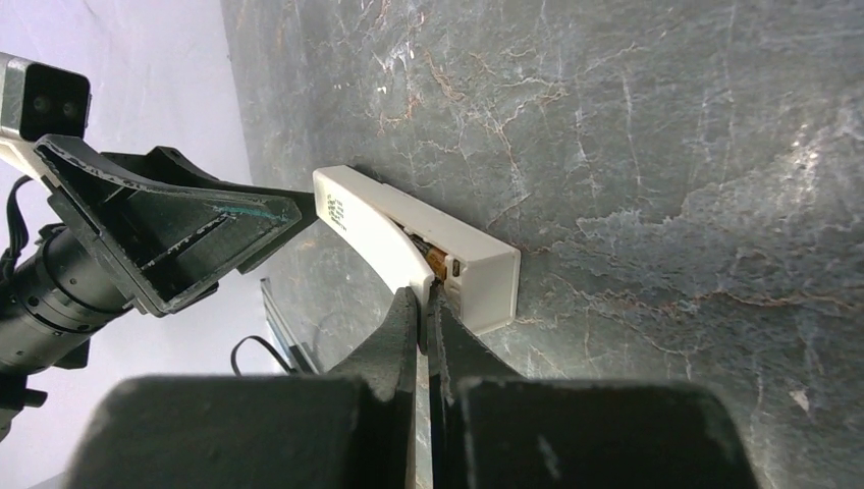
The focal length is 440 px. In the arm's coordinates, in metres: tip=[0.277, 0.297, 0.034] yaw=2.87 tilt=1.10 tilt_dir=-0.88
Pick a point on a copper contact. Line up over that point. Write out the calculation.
Copper contact: pixel (438, 263)
Where the gripper would land: (493, 276)
Offset right in the picture ≈ 0.000 m
Offset up in the picture ≈ 0.010 m
Picture right, in the arm's axes = (cos(yaw), sin(yaw)) = (cos(2.87), sin(2.87)) = (-0.963, 0.268)
Picture up, in the arm's axes = (-sin(yaw), cos(yaw)) = (-0.268, -0.963)
Move = offset right * picture right + offset up * picture up = 0.000 * (-0.963, 0.268) + 0.010 * (-0.268, -0.963) = (-0.003, -0.010) m
New position = tip + move = (0.277, 0.297) + (-0.003, -0.010) = (0.274, 0.287) m
Distance to move = sqrt((-0.003)^2 + (-0.010)^2) = 0.010 m
Lined up already (within 0.02 m)? 0.010 < 0.02, so yes
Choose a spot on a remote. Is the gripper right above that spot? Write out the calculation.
Remote: pixel (408, 229)
Where the gripper would land: (493, 276)
Offset right in the picture ≈ -0.023 m
Offset up in the picture ≈ 0.015 m
Picture right, in the arm's axes = (cos(yaw), sin(yaw)) = (cos(2.87), sin(2.87)) = (-0.963, 0.268)
Picture up, in the arm's axes = (-sin(yaw), cos(yaw)) = (-0.268, -0.963)
Move = offset right * picture right + offset up * picture up = -0.023 * (-0.963, 0.268) + 0.015 * (-0.268, -0.963) = (0.018, -0.021) m
New position = tip + move = (0.277, 0.297) + (0.018, -0.021) = (0.295, 0.276) m
Distance to move = sqrt(0.018^2 + (-0.021)^2) = 0.028 m
Lined up (within 0.02 m)? 0.028 >= 0.02, so no
